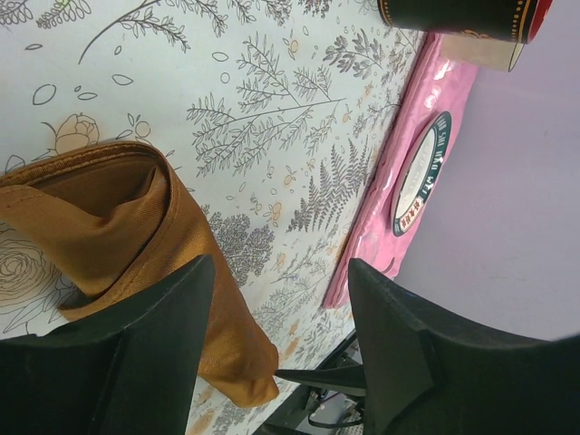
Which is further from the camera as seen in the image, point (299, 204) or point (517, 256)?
point (517, 256)

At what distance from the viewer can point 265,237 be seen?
288 millimetres

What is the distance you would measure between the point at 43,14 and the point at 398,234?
0.53m

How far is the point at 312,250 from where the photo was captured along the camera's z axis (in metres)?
0.38

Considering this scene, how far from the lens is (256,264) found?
0.29 meters

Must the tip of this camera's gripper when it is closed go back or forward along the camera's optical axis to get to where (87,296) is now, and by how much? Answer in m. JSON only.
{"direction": "forward", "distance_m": 0.020}

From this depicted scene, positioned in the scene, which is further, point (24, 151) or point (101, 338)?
point (24, 151)

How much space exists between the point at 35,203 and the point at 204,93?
0.10m

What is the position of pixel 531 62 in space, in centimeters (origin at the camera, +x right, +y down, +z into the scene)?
(44.8, -28.4, 63.2)

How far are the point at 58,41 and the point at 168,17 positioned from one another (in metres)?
0.05

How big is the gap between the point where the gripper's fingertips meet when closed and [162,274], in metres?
0.06

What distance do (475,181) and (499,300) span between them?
254 millimetres

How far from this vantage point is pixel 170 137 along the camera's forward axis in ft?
0.58

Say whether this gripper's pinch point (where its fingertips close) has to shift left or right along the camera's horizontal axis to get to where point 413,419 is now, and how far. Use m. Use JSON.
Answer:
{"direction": "right", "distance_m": 0.029}

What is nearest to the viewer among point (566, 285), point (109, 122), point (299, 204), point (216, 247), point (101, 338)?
point (101, 338)

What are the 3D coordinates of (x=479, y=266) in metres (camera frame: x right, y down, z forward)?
(0.416, 0.097, 0.745)

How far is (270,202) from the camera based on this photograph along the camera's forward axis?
10.79 inches

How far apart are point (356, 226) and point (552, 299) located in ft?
1.69

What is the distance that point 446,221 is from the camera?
0.76 m

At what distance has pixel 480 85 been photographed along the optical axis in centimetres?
68.2

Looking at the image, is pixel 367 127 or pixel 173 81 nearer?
pixel 173 81

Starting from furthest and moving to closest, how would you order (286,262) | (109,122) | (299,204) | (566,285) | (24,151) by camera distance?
1. (566,285)
2. (286,262)
3. (299,204)
4. (109,122)
5. (24,151)

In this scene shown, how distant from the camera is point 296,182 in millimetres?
293

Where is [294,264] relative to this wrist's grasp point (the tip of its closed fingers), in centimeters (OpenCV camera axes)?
(1.2, 2.5, 20.3)

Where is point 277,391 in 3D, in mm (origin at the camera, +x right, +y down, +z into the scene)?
(-5, 165, 340)

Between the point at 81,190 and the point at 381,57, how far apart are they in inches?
11.43

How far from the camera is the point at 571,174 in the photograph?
2.062ft
